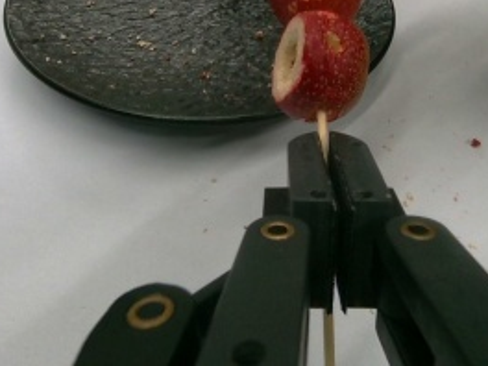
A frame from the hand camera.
> Versus the black plate at (143, 26), is the red fruit at (322, 56) further right or further left in the image?
Right.
> So the gripper opens to 1.9 in. Is the red fruit at (322, 56) too wide for it?
No.
> Tell me: is the black plate at (143, 26) closer to or farther from the camera than the red fruit at (322, 56)?
Farther.
